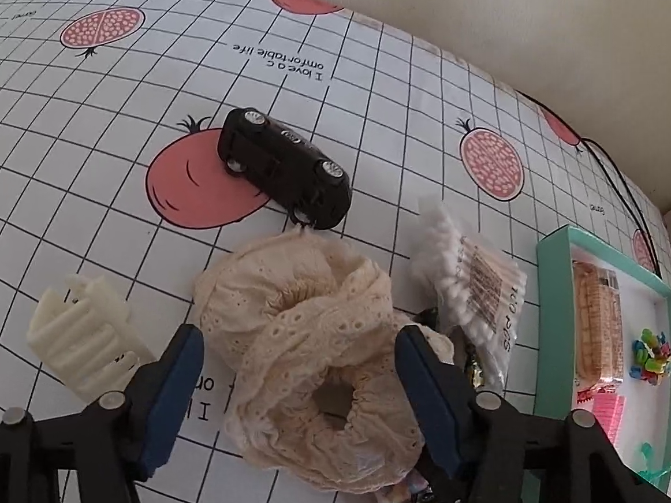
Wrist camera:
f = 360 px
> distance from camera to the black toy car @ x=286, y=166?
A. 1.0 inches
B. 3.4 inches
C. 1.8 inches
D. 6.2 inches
D
